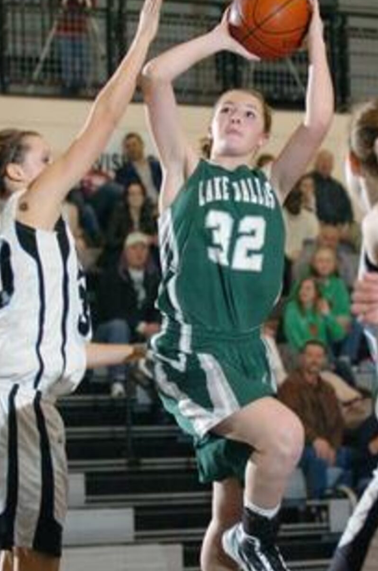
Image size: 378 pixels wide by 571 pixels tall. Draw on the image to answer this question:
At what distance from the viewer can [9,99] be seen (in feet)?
53.8

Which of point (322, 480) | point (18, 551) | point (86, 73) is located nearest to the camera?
point (18, 551)

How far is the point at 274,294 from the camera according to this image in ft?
22.2

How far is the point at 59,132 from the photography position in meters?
16.5

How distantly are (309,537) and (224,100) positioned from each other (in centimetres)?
672

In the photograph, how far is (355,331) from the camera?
595 inches

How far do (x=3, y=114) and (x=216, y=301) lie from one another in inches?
395

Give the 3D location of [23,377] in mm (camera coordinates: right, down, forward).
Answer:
(-564, 313, 6115)

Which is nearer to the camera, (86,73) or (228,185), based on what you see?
(228,185)

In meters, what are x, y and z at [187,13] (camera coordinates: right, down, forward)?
(-0.01, -2.68, 17.74)

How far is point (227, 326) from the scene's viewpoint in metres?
6.64

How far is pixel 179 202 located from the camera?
6.74 m

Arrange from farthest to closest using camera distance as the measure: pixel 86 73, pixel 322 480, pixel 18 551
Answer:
pixel 86 73, pixel 322 480, pixel 18 551

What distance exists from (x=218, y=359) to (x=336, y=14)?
11940 mm

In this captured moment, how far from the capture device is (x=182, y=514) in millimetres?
13278

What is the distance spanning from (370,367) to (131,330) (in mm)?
2405

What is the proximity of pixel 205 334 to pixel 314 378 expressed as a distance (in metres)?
6.69

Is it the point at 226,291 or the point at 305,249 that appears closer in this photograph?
the point at 226,291

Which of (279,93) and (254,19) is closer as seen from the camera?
(254,19)

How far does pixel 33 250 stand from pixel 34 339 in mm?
303

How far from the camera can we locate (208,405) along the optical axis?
6495 mm

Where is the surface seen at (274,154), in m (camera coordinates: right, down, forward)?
(0.82, -1.25, 17.12)

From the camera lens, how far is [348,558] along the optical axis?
183 inches
